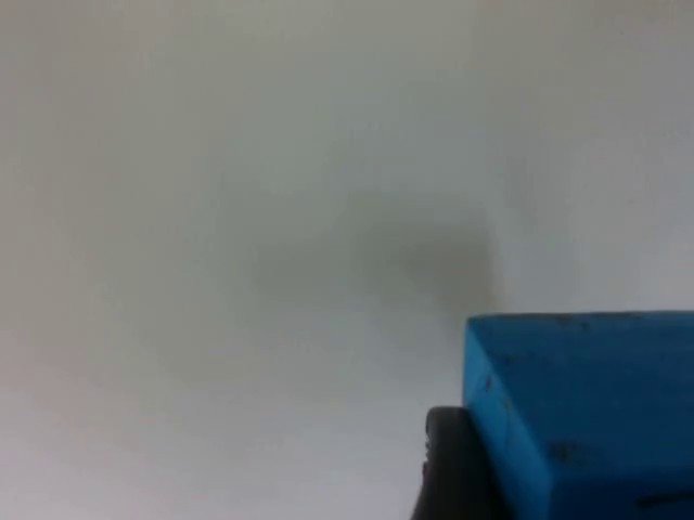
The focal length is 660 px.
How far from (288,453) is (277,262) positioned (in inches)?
1.94

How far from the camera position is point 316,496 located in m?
0.17

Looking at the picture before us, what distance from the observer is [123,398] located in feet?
0.51

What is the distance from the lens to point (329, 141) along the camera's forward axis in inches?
6.01

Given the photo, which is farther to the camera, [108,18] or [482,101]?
[482,101]

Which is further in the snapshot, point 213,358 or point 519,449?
point 213,358

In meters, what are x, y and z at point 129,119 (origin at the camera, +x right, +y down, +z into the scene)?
(-0.047, -0.032, 0.142)

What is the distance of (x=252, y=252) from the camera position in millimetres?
155

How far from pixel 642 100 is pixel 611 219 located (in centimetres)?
3.0

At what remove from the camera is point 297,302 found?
6.29 inches

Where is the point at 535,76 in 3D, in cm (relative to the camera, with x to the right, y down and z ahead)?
(4.4, -4.7, 16.0)

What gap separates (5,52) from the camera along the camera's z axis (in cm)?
13.4

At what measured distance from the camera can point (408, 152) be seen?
0.16 metres

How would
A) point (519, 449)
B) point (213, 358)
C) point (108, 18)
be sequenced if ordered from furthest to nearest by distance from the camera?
point (213, 358) → point (108, 18) → point (519, 449)

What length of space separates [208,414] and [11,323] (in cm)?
4.8

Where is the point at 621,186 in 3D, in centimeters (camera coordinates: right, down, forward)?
(6.9, -2.2, 17.2)

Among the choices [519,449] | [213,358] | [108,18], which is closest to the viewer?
[519,449]

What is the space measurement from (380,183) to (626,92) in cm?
6.6

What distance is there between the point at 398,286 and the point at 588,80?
68 mm

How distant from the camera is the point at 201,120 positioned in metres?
0.15

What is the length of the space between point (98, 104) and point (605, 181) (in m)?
0.12

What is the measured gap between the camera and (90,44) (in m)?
0.14
